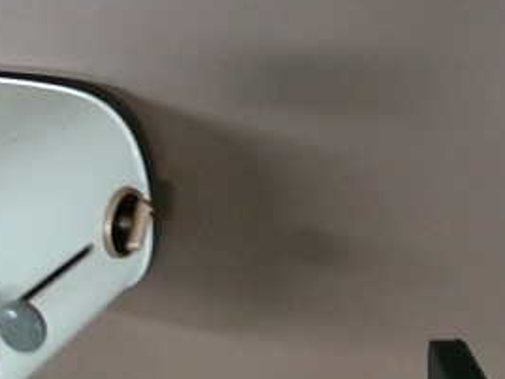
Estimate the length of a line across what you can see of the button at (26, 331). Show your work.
Physical span ≈ 2.4 cm
Opposite edges: (2, 307), (40, 346)
Span in the image = sqrt((40 - 2)^2 + (346 - 307)^2) = 54 px
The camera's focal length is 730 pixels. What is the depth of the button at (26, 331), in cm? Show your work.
Depth = focal length * physical span / span in the image = 730 * 2.4 / 54 = 32.4 cm
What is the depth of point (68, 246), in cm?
36.4
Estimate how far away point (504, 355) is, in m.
0.38
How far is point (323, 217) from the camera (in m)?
0.41
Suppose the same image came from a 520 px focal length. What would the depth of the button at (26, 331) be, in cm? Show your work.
Depth = focal length * physical span / span in the image = 520 * 2.4 / 54 = 23.1 cm
